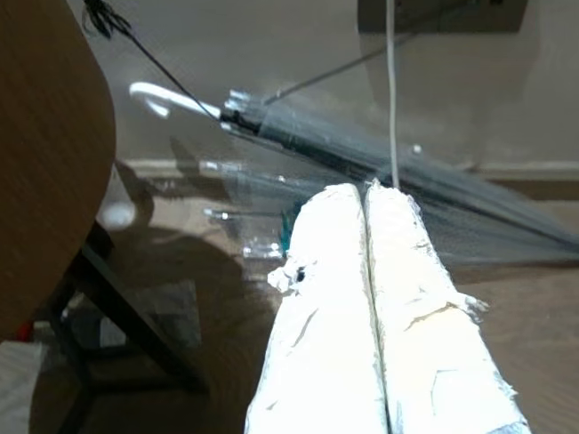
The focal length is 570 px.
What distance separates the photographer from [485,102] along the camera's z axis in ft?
2.335

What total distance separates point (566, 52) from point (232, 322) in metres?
0.559

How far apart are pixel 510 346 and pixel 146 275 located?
54.7 cm

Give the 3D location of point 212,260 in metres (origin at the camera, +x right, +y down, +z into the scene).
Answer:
(-0.119, 0.068, 0.892)

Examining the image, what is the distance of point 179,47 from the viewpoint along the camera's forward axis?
68.4 cm

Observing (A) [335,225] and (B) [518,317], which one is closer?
(A) [335,225]

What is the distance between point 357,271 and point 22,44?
0.899 ft

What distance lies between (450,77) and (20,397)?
2.365ft

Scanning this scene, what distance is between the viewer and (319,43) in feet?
2.146

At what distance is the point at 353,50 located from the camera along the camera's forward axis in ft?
2.154

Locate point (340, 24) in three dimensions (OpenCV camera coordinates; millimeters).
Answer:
(56, -209, 628)

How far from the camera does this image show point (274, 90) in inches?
28.73

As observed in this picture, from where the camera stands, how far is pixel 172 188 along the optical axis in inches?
37.51

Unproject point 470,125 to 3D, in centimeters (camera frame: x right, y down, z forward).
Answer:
(24.0, -12.0, 75.2)

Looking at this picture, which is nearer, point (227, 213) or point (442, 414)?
point (442, 414)

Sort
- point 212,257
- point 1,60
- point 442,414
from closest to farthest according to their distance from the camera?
point 442,414, point 1,60, point 212,257

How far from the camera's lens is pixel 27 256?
1.096 ft

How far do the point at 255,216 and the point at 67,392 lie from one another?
36.1 cm

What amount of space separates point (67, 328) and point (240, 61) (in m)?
0.445

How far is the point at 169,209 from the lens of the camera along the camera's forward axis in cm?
94.7

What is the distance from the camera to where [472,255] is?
0.786 m

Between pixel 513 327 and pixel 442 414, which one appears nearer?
pixel 442 414

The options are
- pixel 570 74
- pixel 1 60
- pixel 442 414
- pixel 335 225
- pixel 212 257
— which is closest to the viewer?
pixel 442 414
